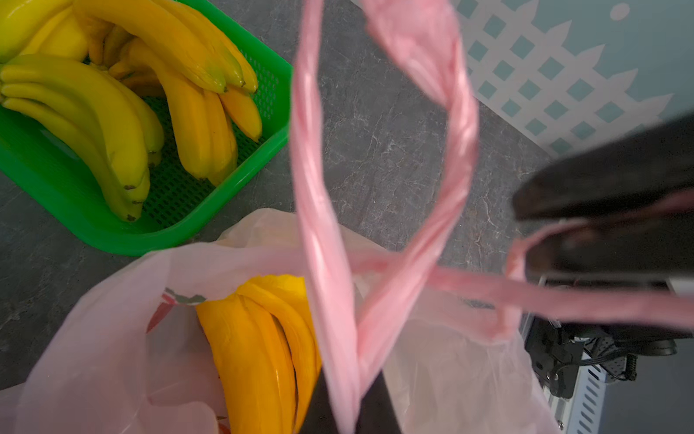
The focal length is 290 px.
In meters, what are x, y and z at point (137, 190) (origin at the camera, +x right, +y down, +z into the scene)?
(-0.204, -0.025, 0.286)

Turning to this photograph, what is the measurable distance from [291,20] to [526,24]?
411 mm

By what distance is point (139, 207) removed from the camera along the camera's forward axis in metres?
0.310

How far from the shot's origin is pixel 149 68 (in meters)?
0.333

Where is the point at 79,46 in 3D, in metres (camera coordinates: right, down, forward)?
(-0.309, -0.185, 0.331)

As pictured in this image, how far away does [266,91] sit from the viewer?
38.3cm

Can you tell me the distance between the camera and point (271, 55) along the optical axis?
35.5 centimetres

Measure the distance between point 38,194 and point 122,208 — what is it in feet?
0.206

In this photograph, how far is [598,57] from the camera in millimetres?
446

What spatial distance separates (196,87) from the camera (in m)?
0.307

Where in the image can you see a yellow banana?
[253,355]

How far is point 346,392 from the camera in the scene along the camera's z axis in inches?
2.64

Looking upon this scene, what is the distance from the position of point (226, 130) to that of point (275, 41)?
0.249 metres

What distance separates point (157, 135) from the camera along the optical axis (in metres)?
0.330

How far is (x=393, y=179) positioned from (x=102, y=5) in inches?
15.02

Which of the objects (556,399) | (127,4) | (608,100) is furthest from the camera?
(608,100)

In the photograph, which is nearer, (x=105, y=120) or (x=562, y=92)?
(x=105, y=120)

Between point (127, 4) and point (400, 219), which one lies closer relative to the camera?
point (127, 4)
